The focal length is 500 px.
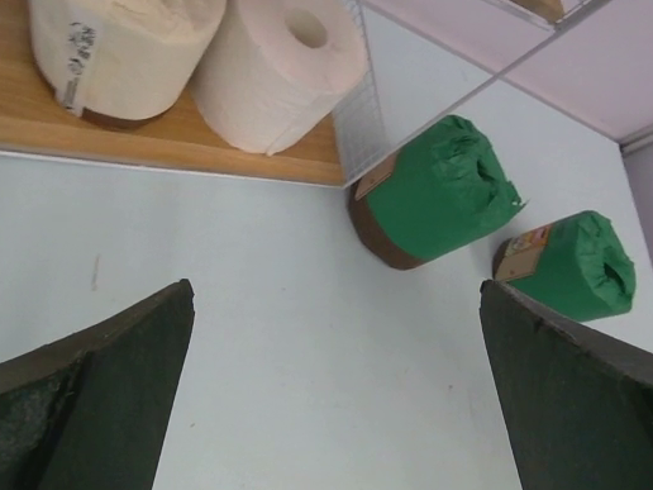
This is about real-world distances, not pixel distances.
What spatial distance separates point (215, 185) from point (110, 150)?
86 millimetres

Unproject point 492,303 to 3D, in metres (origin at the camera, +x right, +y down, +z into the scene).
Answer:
(0.046, 0.016, 0.136)

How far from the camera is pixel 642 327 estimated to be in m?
0.74

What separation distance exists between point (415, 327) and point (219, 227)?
0.707ft

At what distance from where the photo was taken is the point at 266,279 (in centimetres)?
41.4

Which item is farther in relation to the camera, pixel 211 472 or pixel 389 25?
pixel 389 25

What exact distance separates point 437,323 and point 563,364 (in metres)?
0.42

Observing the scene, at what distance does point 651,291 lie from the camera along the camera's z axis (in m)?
0.80

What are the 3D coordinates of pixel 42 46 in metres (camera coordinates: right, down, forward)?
(-0.180, -0.126, 0.313)

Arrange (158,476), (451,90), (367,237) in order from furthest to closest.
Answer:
(451,90) → (367,237) → (158,476)

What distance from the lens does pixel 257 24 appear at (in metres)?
0.34

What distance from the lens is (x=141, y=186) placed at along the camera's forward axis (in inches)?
14.90

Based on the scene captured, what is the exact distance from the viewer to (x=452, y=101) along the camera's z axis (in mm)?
652

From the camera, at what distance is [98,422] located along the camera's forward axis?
9.4 cm

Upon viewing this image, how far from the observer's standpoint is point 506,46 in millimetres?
713

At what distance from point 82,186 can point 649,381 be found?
0.36 metres

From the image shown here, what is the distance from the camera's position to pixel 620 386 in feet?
0.25

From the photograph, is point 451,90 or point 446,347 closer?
point 446,347

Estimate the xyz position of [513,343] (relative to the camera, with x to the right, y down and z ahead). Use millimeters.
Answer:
(46, 24, 121)

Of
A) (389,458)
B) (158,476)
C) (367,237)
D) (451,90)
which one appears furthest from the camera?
(451,90)

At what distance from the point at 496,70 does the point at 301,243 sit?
51.0 cm
